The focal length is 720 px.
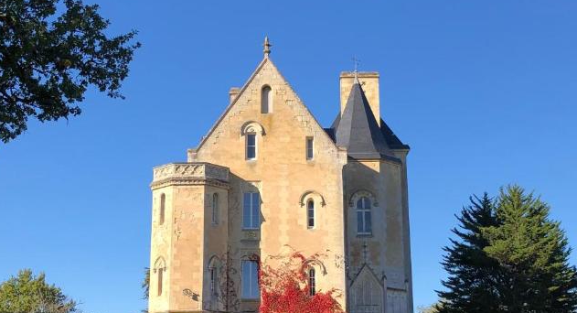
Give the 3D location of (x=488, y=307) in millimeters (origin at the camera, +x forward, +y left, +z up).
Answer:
(39137, -10986, -8303)

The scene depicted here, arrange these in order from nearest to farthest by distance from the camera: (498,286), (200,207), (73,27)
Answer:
(73,27), (200,207), (498,286)

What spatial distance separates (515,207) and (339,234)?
43.0 feet

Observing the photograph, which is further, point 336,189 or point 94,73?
point 336,189

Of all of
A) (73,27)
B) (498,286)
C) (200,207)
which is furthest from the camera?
(498,286)

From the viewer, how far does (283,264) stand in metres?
33.5

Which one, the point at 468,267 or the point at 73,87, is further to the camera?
the point at 468,267

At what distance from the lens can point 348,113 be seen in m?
38.7

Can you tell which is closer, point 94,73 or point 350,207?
point 94,73

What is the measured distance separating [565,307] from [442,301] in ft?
22.6

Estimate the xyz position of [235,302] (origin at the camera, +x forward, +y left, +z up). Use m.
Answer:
(32.99, 2.43, -6.71)

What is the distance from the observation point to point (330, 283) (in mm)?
33156

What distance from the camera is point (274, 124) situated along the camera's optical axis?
3536cm

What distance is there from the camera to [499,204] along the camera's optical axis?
42.5 metres

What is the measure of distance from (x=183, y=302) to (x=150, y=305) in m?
1.91

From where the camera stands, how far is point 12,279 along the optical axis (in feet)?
189

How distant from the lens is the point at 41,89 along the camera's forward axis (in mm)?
15349

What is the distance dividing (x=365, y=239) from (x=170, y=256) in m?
9.65

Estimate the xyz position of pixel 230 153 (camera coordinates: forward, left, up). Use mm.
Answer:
(34866, 2783, 149)

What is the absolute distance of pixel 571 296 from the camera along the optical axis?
39886mm

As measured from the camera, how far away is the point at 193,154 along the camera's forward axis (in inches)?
1372

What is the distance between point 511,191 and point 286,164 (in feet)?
49.4

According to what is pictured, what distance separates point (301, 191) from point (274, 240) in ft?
8.68
